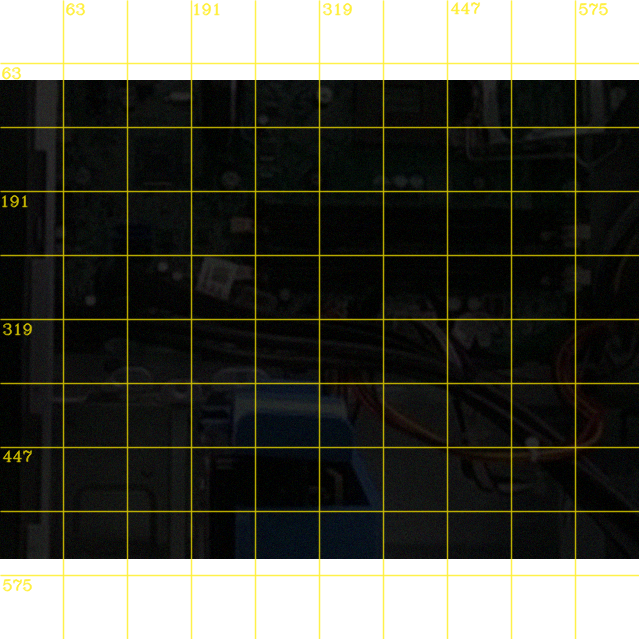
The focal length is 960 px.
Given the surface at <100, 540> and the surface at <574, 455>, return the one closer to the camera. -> The surface at <574, 455> is in front.
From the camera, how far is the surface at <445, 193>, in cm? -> 45.0 cm, roughly.
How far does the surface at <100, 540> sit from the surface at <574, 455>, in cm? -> Close to 21.0 cm.
